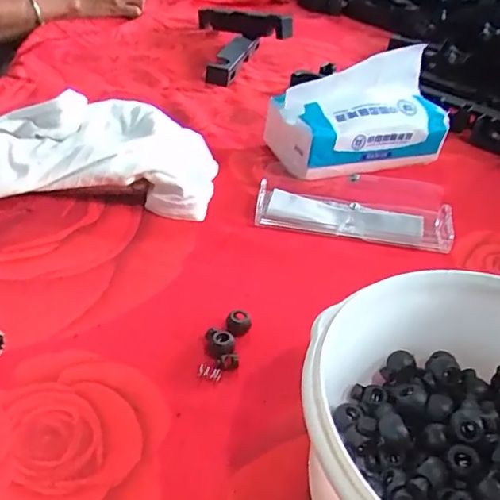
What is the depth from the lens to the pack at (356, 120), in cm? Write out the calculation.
Edge pixels: (271, 151), (442, 109)
Physical size across the view: about 17.0 cm
Apparent size = sqrt((442 - 271)^2 + (151 - 109)^2) = 176 px
Focal length: about 520 px
Depth = focal length * physical size / apparent size = 520 * 17.0 / 176 = 50.2 cm
